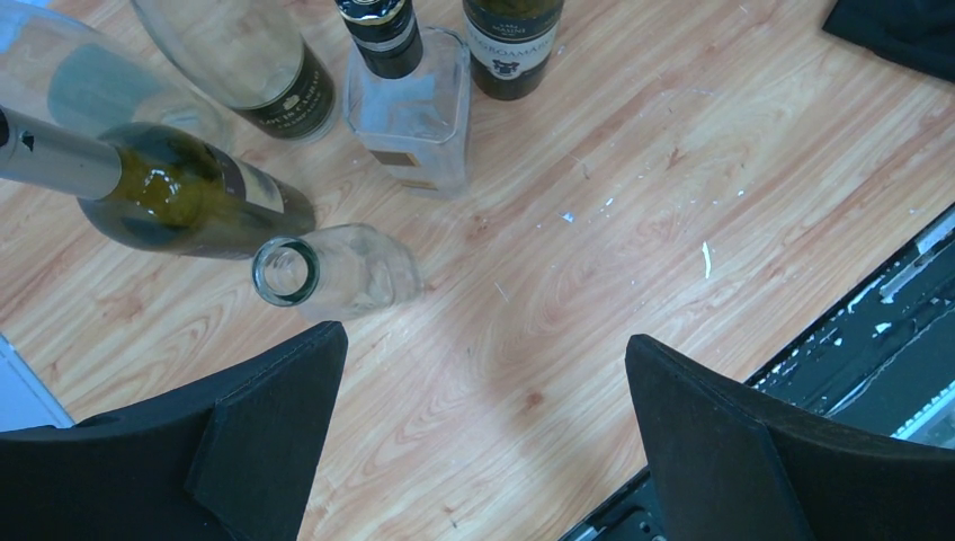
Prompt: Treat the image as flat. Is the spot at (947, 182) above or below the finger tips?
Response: above

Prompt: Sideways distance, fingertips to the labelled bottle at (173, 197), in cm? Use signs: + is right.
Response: -17

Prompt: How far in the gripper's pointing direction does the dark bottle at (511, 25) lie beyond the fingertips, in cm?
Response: 25

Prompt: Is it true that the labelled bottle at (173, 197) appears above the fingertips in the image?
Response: yes

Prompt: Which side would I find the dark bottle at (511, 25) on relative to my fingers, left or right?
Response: right

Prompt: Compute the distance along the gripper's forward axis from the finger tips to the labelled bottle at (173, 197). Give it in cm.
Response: 12

